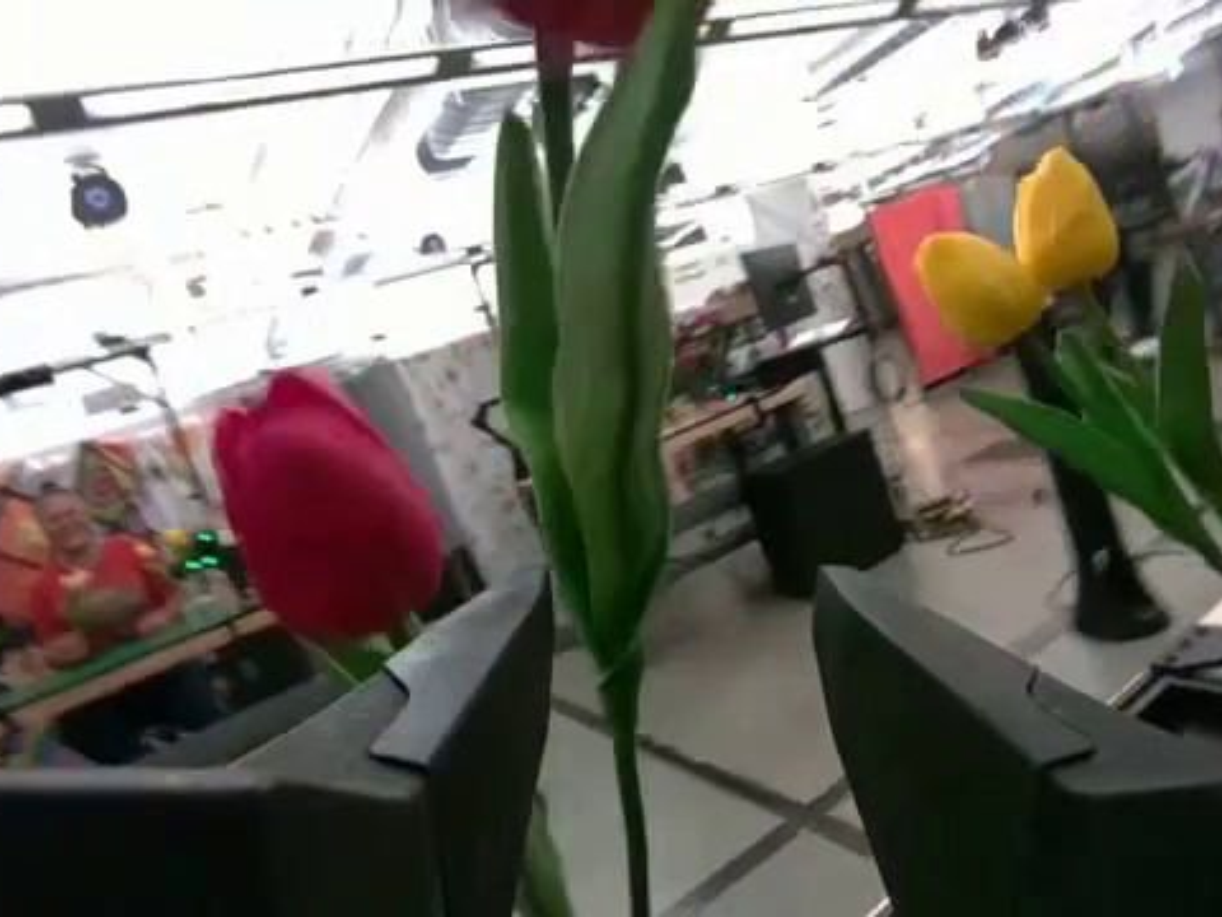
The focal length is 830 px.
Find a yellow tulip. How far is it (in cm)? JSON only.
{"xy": [978, 284], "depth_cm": 29.0}
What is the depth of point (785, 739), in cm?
246.6
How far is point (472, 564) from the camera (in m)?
5.297
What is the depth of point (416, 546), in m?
0.132
